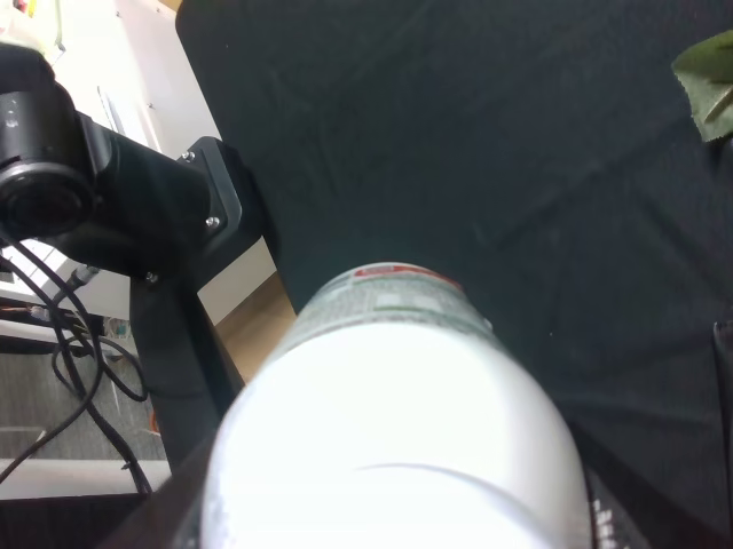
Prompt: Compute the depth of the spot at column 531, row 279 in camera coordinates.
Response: around 40.4 cm

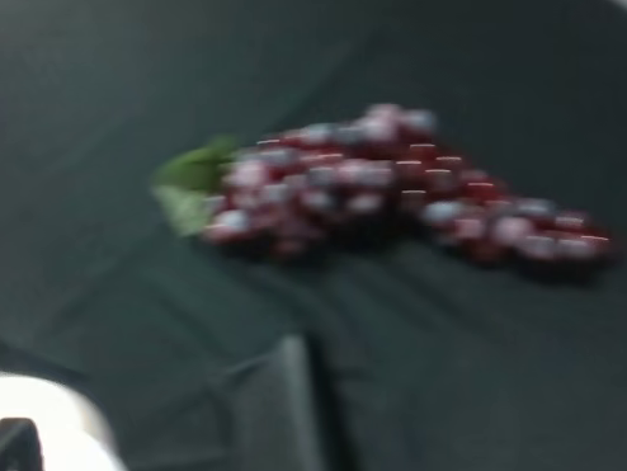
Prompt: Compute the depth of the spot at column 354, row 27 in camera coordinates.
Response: around 57.1 cm

